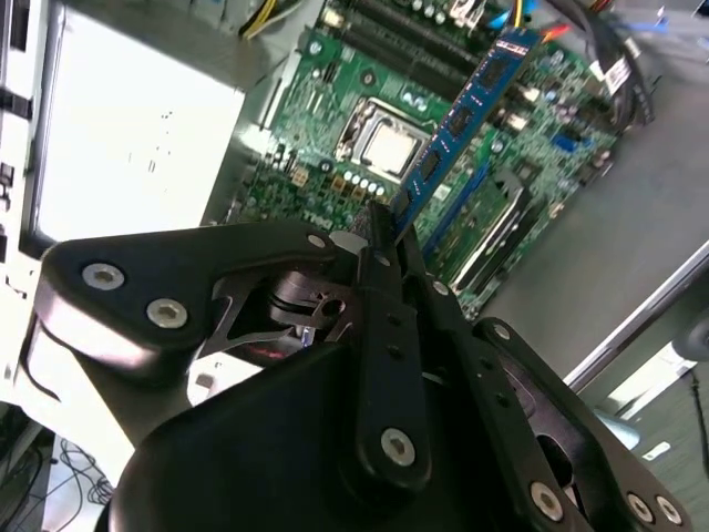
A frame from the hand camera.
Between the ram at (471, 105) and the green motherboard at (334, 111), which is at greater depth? The green motherboard
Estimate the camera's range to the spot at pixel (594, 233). Roughly 0.327 m
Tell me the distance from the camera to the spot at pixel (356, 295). Roughly 0.106 m
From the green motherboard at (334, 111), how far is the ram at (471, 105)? Roughly 0.209 m
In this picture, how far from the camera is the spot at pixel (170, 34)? Roughly 0.212 m
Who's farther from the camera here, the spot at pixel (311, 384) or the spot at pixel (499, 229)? The spot at pixel (499, 229)
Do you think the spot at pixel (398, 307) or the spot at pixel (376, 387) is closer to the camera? The spot at pixel (376, 387)
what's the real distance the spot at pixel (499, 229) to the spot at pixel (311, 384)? Roughly 0.254 m
